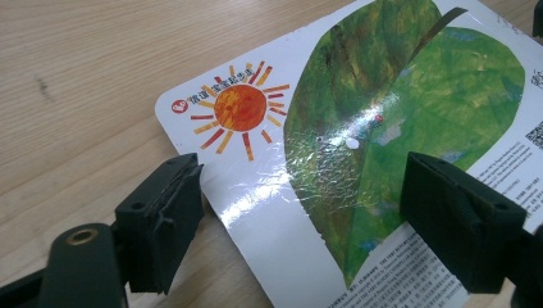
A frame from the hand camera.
<question>For this image, determine the depth of the book at (359, 146).
[A] 10.5 cm
[B] 5.6 cm</question>
<answer>A</answer>
<question>If you measured straight from the book at (359, 146) to the point at (327, 285) with a ruler, what would you get?
[A] 25.5 cm
[B] 14.8 cm
[C] 8.6 cm
[D] 5.0 cm</question>
<answer>D</answer>
<question>Could you work out the distance between the point at (443, 218) and the point at (99, 23)?
[A] 27.6 cm
[B] 11.6 cm
[C] 7.5 cm
[D] 17.9 cm</question>
<answer>D</answer>
<question>What's the camera depth reading for the point at (448, 259)?
[A] 15.1 cm
[B] 7.3 cm
[C] 10.5 cm</question>
<answer>B</answer>
